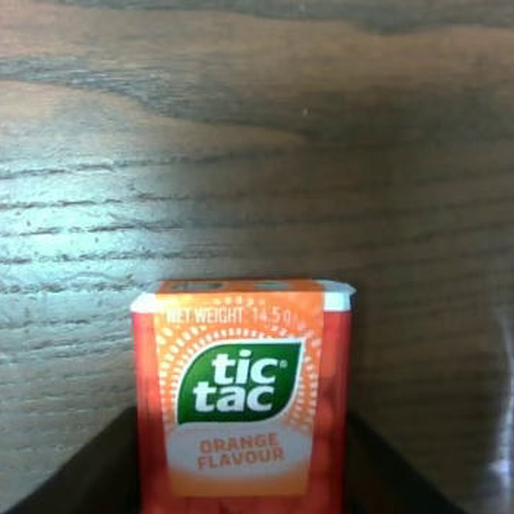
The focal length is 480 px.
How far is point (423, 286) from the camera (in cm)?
9.8
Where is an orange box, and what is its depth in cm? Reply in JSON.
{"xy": [239, 339], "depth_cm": 7.9}
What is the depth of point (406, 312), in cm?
9.8
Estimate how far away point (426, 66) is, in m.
0.09
